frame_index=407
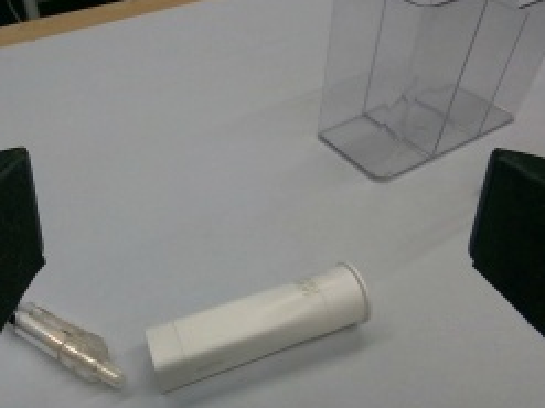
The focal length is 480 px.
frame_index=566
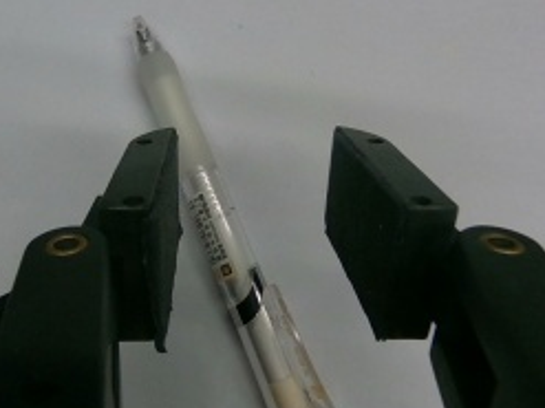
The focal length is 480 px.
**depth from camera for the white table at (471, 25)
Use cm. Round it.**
roughly 18 centimeters

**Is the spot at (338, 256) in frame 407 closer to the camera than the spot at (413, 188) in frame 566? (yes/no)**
no

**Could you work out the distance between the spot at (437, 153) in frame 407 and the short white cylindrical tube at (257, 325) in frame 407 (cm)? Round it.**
roughly 17 centimeters

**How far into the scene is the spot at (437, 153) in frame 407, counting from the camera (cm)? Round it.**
roughly 30 centimeters

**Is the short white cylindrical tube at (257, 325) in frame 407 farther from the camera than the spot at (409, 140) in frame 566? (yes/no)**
yes

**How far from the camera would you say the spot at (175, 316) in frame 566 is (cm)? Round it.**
roughly 13 centimeters

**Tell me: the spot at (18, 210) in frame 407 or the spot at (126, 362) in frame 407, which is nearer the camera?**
the spot at (18, 210) in frame 407

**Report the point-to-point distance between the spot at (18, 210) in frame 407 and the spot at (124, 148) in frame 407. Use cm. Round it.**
roughly 23 centimeters

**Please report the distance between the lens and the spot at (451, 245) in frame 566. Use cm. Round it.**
roughly 8 centimeters

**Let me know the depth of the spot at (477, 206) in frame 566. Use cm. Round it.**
roughly 16 centimeters

